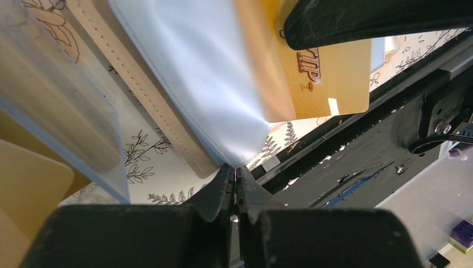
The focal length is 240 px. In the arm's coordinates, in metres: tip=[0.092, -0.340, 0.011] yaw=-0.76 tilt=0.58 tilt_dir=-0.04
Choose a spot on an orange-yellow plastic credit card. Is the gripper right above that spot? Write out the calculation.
Orange-yellow plastic credit card: at (329, 78)
Spot straight below the gripper: (232, 164)
Gap right in the image ≈ 0.040 m
Gap up in the image ≈ 0.056 m
Image right, in the arm's axes = (cos(yaw), sin(yaw)) = (cos(-0.76), sin(-0.76)) = (0.725, -0.689)
Image up, in the arm's axes = (-sin(yaw), cos(yaw)) = (0.689, 0.725)
Move = gap right * image right + gap up * image up = 0.040 * (0.725, -0.689) + 0.056 * (0.689, 0.725) = (0.068, 0.013) m
Goal = tip + move = (0.092, -0.340) + (0.068, 0.013) = (0.160, -0.327) m
Length of the move = sqrt(0.068^2 + 0.013^2) = 0.069 m
Lined up (within 0.02 m)? 0.069 >= 0.02, so no
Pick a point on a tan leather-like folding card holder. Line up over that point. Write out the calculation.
Tan leather-like folding card holder: at (139, 94)
Spot straight below the gripper: (232, 164)
Gap right in the image ≈ -0.047 m
Gap up in the image ≈ 0.054 m
Image right, in the arm's axes = (cos(yaw), sin(yaw)) = (cos(-0.76), sin(-0.76)) = (0.725, -0.689)
Image up, in the arm's axes = (-sin(yaw), cos(yaw)) = (0.689, 0.725)
Move = gap right * image right + gap up * image up = -0.047 * (0.725, -0.689) + 0.054 * (0.689, 0.725) = (0.003, 0.072) m
Goal = tip + move = (0.092, -0.340) + (0.003, 0.072) = (0.095, -0.268) m
Length of the move = sqrt(0.003^2 + 0.072^2) = 0.072 m
Lined up before moving (within 0.02 m)? 0.072 >= 0.02, so no
